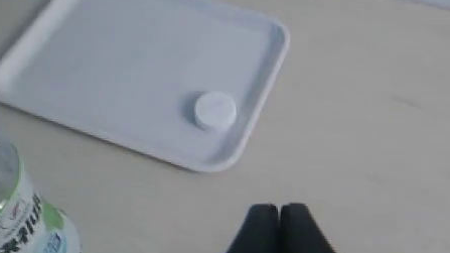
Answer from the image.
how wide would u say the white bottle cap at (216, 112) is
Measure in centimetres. 4.0 centimetres
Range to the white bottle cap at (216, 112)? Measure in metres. 0.484 metres
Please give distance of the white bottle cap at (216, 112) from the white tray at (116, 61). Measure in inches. 4.9 inches
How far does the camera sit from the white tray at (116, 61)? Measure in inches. 20.4 inches
